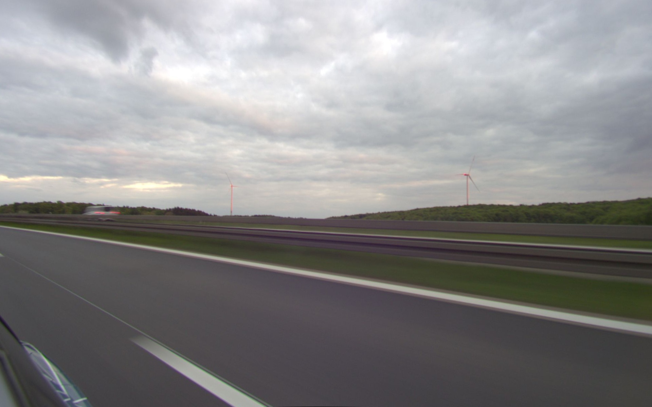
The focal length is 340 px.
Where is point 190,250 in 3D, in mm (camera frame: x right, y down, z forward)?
(-4429, 1601, 11512)

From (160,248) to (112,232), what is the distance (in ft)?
26.2

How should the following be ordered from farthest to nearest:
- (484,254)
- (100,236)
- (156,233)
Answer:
1. (100,236)
2. (156,233)
3. (484,254)

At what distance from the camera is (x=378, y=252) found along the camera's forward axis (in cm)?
727

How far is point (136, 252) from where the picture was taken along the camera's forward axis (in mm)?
11693

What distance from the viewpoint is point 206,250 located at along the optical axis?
1133 cm

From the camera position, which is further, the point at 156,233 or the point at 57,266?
the point at 156,233

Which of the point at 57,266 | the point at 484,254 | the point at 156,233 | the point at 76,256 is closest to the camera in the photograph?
the point at 484,254

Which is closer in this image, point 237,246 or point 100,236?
point 237,246

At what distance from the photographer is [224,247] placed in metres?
11.7

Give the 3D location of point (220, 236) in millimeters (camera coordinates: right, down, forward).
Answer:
(-3360, 1116, 11337)

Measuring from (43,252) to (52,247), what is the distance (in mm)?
2206

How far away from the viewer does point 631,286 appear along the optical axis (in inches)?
208

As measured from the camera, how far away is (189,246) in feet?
40.4

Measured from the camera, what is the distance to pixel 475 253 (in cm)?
609

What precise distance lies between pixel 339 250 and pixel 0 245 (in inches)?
626

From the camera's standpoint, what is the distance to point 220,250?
11.1 metres

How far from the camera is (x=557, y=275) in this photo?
6.65 metres

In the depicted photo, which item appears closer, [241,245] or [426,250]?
[426,250]

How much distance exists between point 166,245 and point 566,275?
1274 centimetres

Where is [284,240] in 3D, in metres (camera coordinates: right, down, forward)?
(-1.00, 1.03, 9.33)

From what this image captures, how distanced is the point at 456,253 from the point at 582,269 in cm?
185

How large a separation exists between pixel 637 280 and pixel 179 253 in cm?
1137
